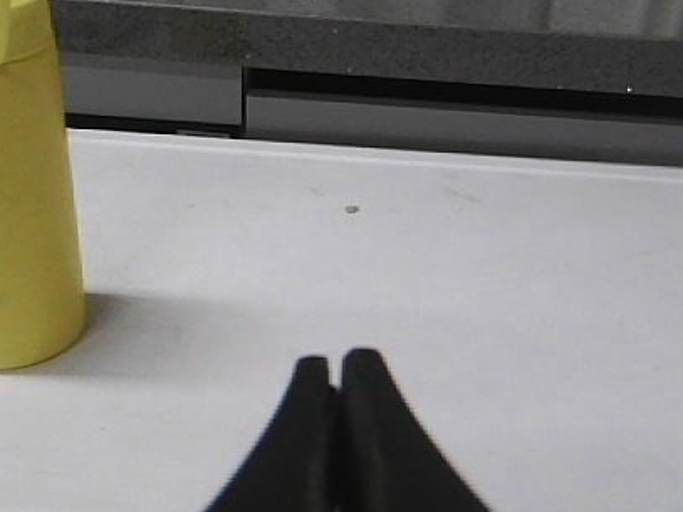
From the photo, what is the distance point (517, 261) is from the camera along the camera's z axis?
47.2 cm

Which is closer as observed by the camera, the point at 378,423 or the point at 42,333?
the point at 378,423

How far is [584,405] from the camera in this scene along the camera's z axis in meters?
0.374

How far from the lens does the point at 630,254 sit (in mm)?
483

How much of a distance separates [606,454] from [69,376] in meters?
0.231

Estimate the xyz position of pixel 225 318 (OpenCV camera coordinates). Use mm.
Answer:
(-57, 31, 413)

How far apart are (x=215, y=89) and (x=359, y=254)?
0.193m

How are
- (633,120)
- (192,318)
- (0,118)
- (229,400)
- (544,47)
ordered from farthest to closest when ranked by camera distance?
(633,120) > (544,47) > (192,318) > (229,400) > (0,118)

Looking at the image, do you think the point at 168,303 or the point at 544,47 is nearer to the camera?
the point at 168,303

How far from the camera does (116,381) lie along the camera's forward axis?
0.369 metres

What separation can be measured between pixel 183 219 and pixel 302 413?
0.409m

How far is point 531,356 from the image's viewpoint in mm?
401

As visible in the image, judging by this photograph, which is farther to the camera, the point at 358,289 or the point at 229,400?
the point at 358,289

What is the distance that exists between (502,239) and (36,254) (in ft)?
0.873

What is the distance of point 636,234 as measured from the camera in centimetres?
50.4

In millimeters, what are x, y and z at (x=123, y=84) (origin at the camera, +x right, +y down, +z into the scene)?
(-156, -123, 585)

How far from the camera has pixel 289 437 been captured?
0.090m

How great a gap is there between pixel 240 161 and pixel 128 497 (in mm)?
285

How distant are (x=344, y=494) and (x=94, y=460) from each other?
0.854ft

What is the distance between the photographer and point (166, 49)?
0.551 metres

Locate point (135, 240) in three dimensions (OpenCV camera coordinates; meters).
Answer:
(-0.117, -0.009, 0.468)

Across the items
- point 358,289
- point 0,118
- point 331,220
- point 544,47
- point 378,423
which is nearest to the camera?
point 378,423

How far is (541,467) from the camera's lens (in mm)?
342
